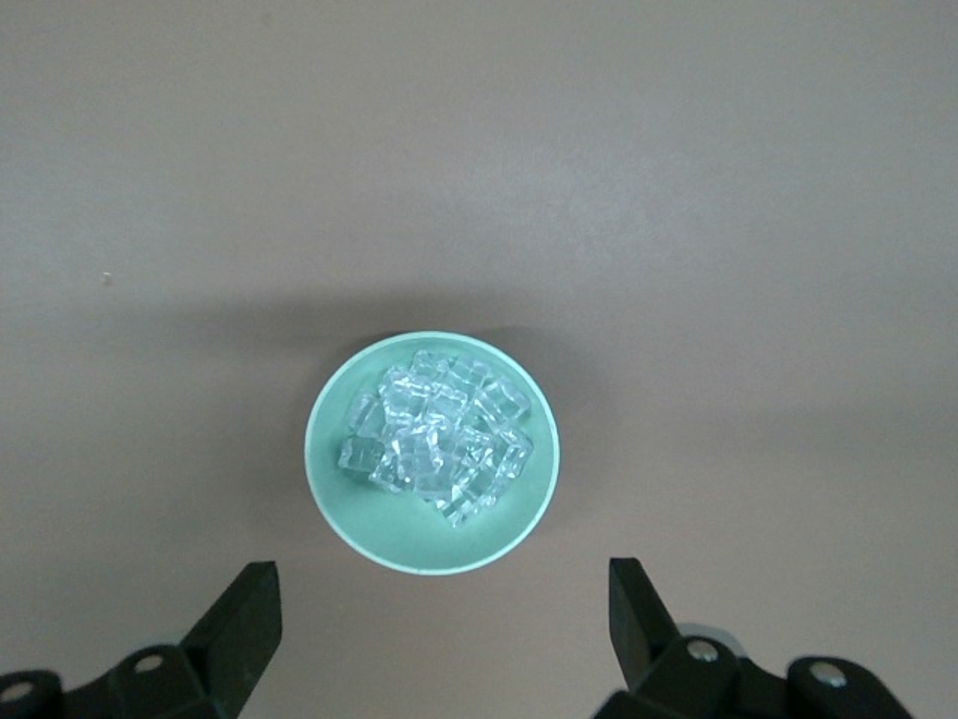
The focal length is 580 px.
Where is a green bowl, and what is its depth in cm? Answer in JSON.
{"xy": [397, 531], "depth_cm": 33.5}
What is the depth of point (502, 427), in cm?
32.8
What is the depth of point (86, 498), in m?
0.364
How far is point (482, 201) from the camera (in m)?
0.334
